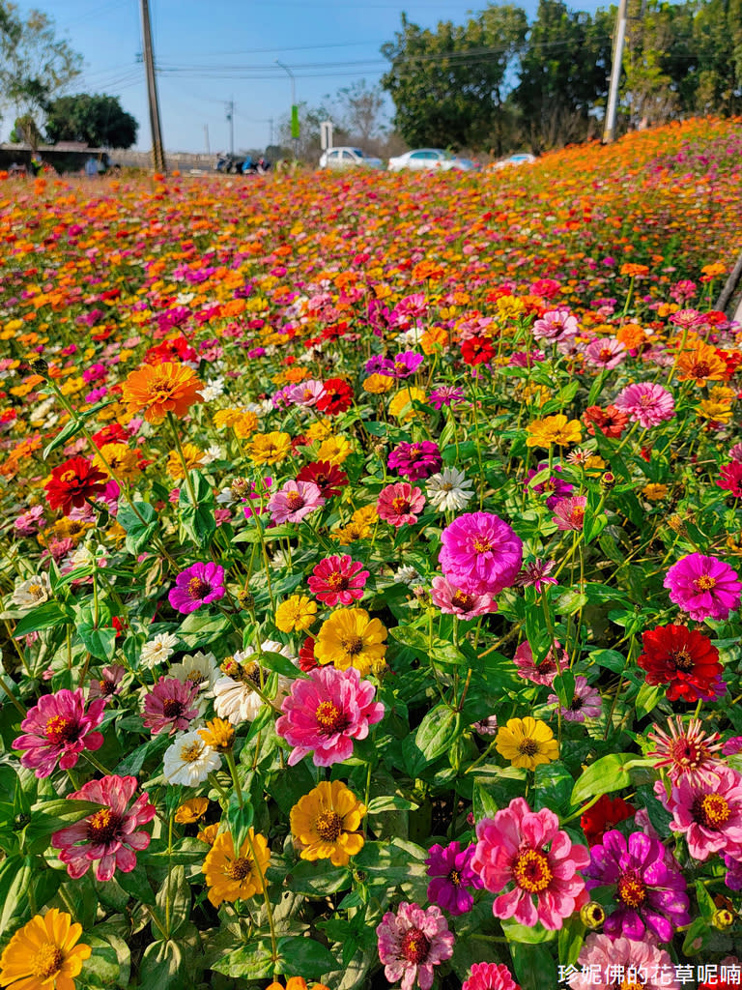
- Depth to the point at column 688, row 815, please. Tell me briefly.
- That's 37.1cm.
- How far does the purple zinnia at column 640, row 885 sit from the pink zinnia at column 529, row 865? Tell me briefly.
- That's roughly 6.9cm.
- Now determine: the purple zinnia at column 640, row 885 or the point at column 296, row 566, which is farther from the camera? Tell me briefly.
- The farther one is the point at column 296, row 566.
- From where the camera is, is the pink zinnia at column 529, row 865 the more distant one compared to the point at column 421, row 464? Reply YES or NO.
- NO.
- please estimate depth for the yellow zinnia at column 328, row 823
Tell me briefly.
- Looks like 39.0cm.
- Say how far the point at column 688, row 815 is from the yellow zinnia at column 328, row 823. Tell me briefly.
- They're about 20.2cm apart.
